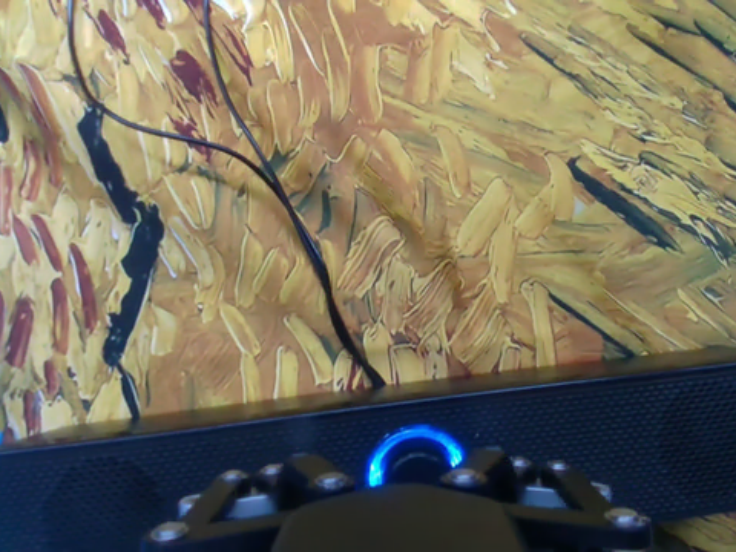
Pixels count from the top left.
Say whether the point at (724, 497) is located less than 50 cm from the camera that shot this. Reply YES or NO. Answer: YES
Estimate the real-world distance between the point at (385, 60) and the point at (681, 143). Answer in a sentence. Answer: In the real scene, the point at (385, 60) and the point at (681, 143) are separated by 14.5 cm, point to point.
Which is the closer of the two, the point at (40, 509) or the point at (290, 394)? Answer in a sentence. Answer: Between the point at (40, 509) and the point at (290, 394), the one more in the foreground is the point at (40, 509).
